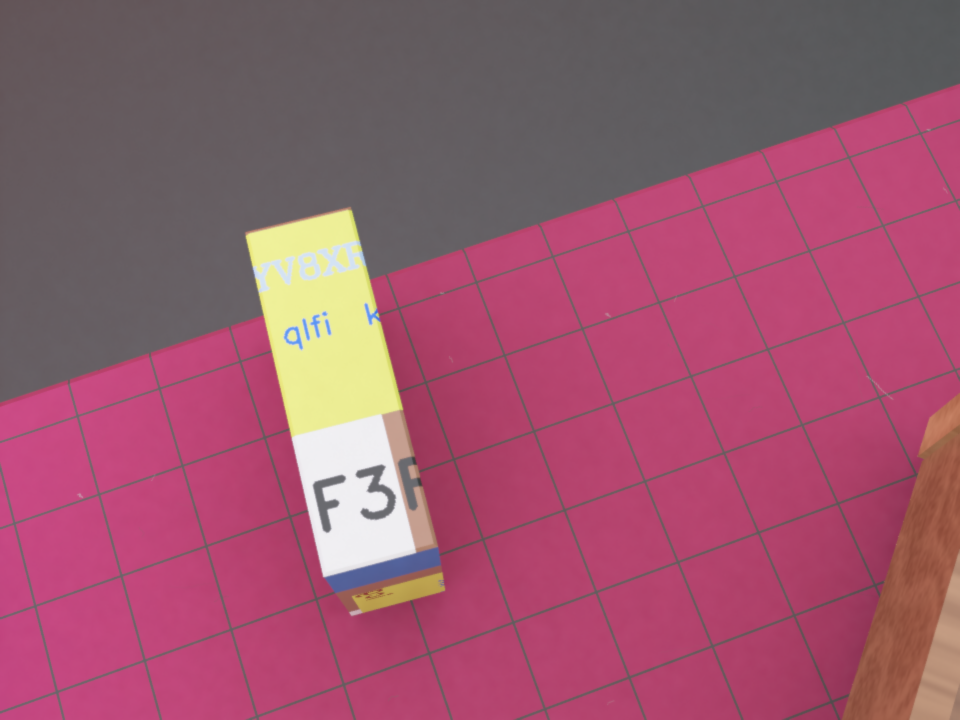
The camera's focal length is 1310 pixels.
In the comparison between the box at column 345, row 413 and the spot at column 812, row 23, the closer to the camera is the box at column 345, row 413.
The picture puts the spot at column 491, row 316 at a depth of 38.8 centimeters.
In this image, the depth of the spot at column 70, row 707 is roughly 35.2 centimeters.
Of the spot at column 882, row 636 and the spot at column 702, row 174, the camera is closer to the spot at column 882, row 636.
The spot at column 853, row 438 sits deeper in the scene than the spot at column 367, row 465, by 7.5 centimeters.
